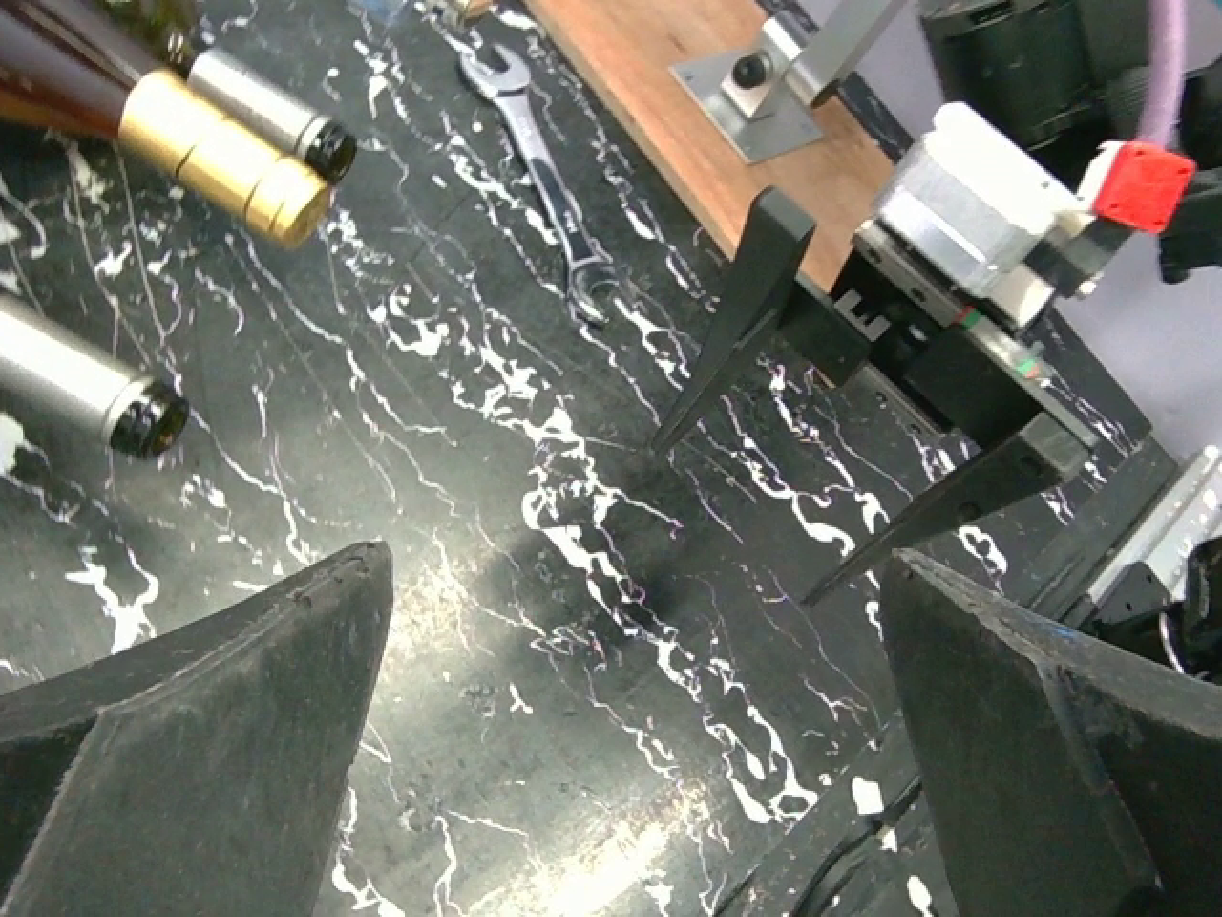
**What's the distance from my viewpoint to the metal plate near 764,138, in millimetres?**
Approximately 631 millimetres.

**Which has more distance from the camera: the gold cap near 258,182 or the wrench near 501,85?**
I'd go with the wrench.

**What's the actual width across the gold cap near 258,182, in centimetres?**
Close to 2.6 centimetres.

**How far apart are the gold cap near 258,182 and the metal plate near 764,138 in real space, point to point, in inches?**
My estimate is 17.6 inches.

